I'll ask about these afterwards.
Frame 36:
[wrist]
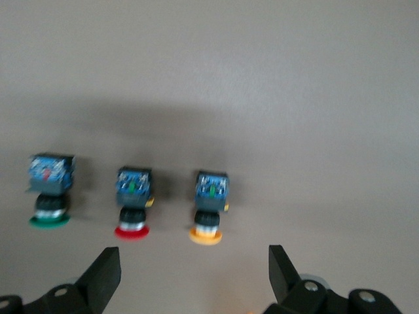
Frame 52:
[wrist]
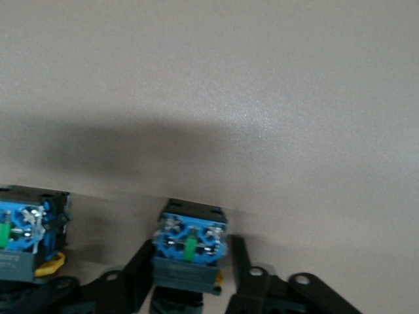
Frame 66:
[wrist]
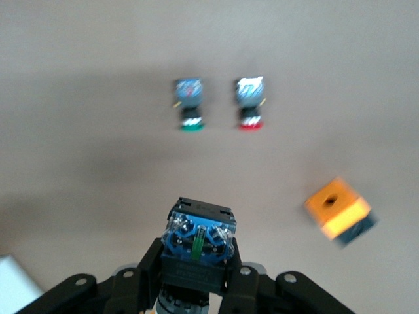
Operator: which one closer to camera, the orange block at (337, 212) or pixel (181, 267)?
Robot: pixel (181, 267)
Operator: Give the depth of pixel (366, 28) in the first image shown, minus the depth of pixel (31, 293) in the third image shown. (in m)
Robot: -0.240
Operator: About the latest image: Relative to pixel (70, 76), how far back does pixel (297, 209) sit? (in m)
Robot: 0.111
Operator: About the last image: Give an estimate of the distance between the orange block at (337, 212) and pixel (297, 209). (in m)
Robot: 0.086
